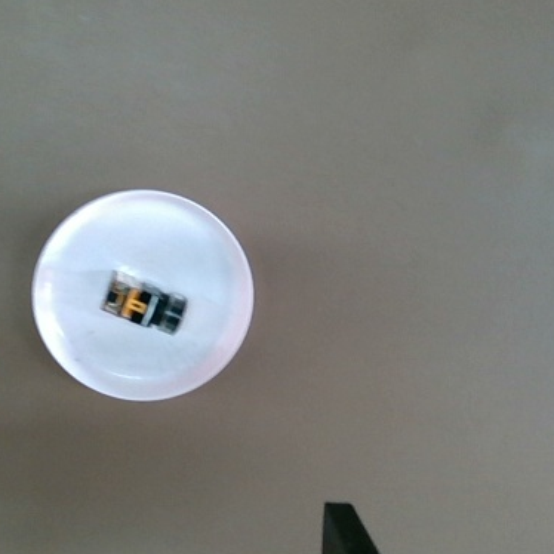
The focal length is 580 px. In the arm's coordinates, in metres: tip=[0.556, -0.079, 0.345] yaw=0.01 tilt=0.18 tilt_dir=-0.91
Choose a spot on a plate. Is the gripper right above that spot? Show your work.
Plate: pixel (142, 282)
Spot straight below the gripper: (137, 275)
Offset right in the picture ~ 0.005 m
Offset up in the picture ~ -0.005 m
Picture right, in the arm's axes = (cos(yaw), sin(yaw)) = (cos(0.01), sin(0.01)) = (1.000, 0.010)
Picture up, in the arm's axes = (-sin(yaw), cos(yaw)) = (-0.010, 1.000)
Move = offset right * picture right + offset up * picture up = 0.005 * (1.000, 0.010) + (-0.005) * (-0.010, 1.000) = (0.005, -0.005) m
Goal = tip + move = (0.556, -0.079) + (0.005, -0.005) = (0.561, -0.084) m
Distance to move = sqrt(0.005**2 + (-0.005)**2) = 0.007 m
Lined up (within 0.02 m)? 0.007 < 0.02, so yes
